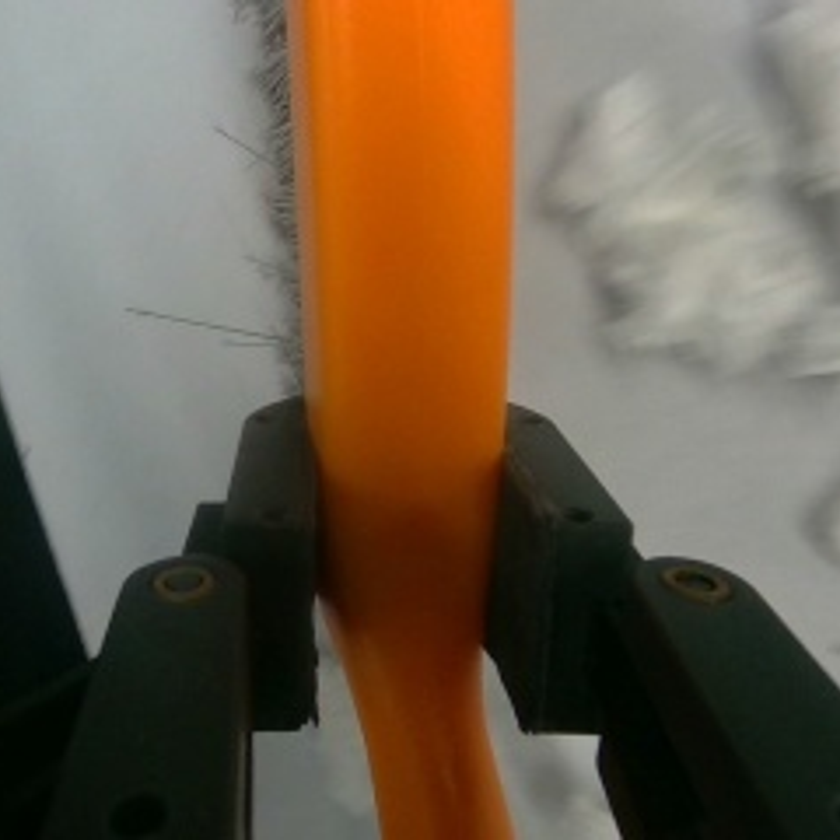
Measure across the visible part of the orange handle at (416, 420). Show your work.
Physical size ≈ 2.2 cm
Endpoints: (309, 420), (502, 420)
Size in pixels = 502 - 309 = 193 px
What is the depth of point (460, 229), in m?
0.080
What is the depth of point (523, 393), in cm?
16.0
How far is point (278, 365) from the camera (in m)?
0.174
